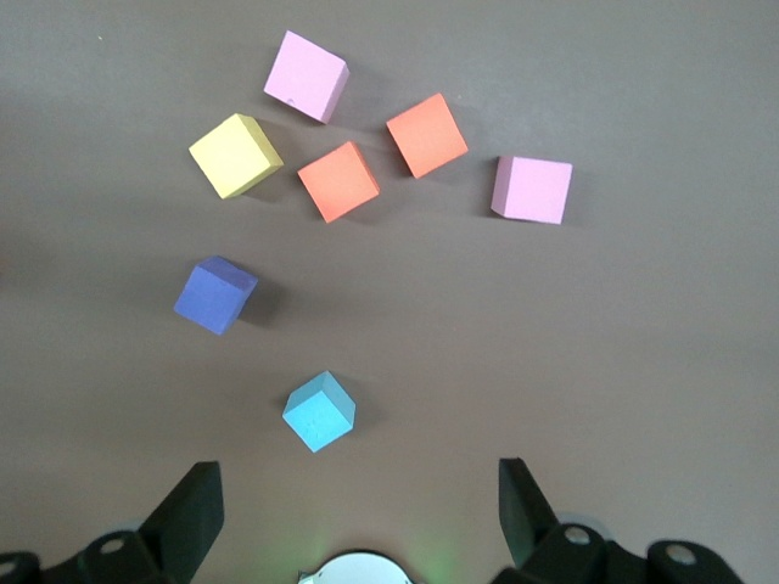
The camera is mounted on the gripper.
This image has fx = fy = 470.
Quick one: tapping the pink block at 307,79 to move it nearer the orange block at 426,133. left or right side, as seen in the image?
left
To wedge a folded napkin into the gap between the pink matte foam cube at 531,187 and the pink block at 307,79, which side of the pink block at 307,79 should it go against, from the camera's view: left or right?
right
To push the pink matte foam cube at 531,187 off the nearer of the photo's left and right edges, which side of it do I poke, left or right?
left
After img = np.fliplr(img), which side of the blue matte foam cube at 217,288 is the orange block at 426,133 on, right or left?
left
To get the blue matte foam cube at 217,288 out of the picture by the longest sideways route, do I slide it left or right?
right
